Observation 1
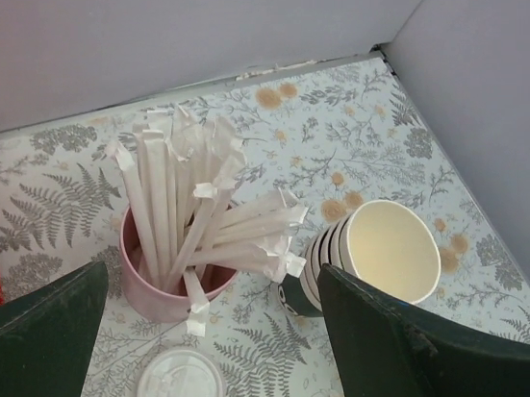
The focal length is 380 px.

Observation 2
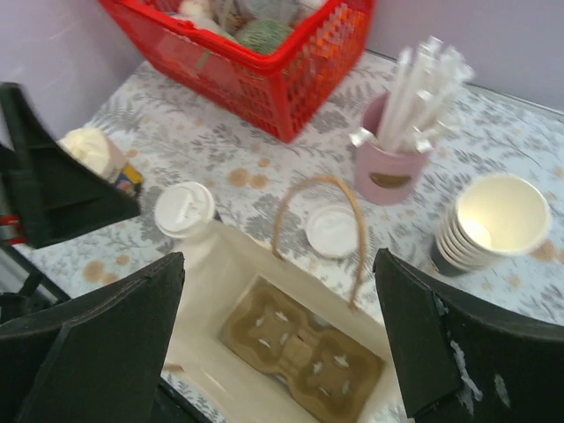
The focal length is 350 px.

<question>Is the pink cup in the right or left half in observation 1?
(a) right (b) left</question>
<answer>(b)</answer>
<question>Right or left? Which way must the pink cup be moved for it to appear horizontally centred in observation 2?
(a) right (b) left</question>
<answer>(b)</answer>
